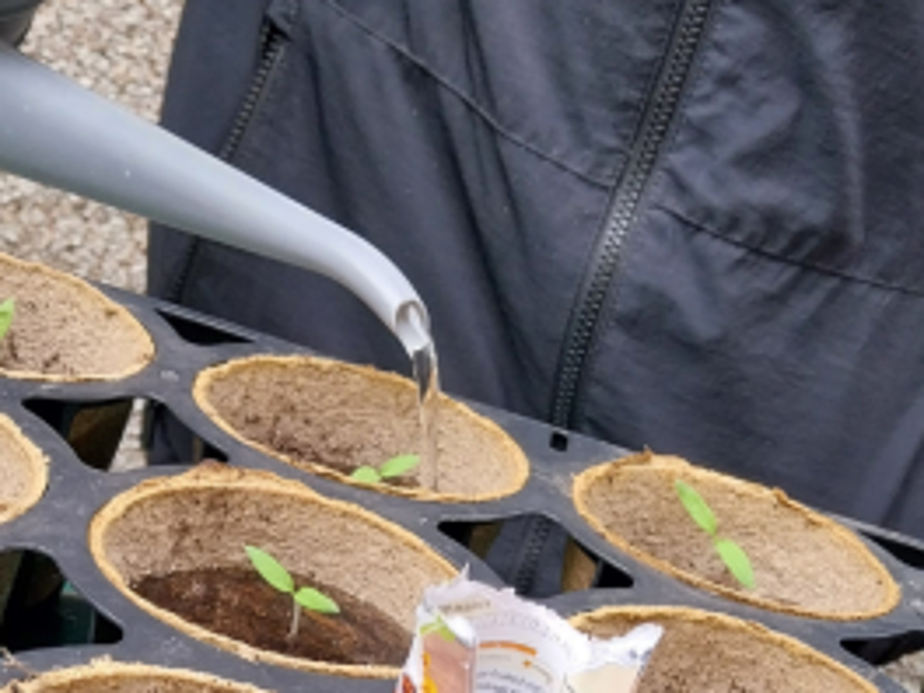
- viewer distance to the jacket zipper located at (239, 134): 55.7 cm
